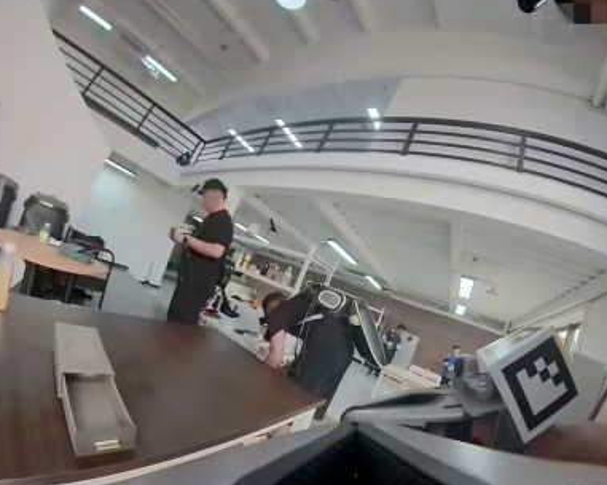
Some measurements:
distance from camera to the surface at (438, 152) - 8 ft.
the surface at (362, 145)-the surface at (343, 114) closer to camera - The surface at (362, 145).
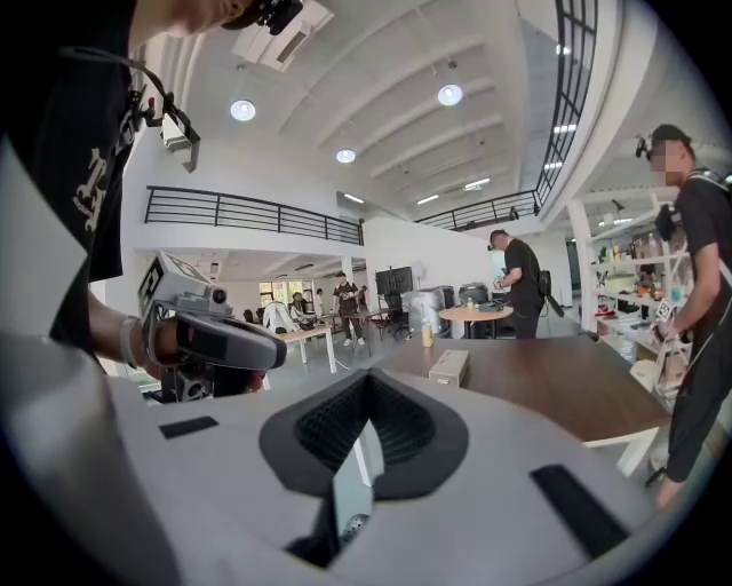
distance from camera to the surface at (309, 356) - 11 ft.
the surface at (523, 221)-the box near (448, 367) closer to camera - The box near (448, 367).
